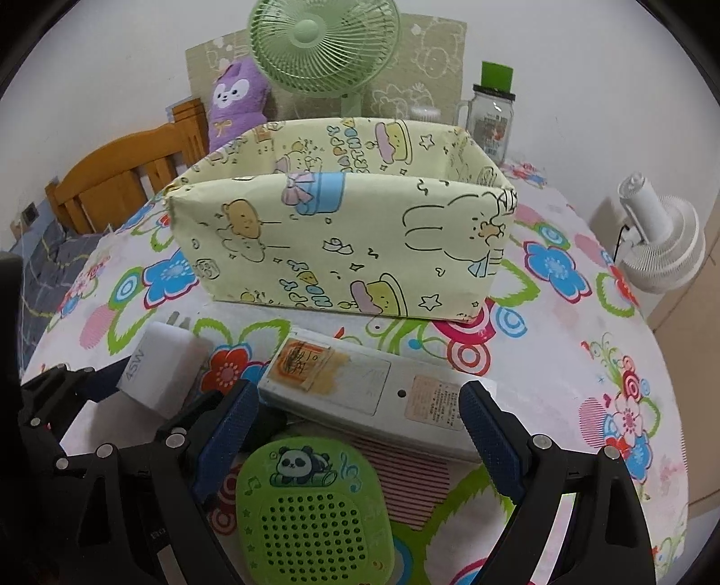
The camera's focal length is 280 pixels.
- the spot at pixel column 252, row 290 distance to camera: 7in
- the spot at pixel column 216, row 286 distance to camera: 7in
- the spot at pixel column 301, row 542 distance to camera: 4in
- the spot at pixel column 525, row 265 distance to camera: 9in
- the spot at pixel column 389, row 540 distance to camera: 4in
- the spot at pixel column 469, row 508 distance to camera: 4in
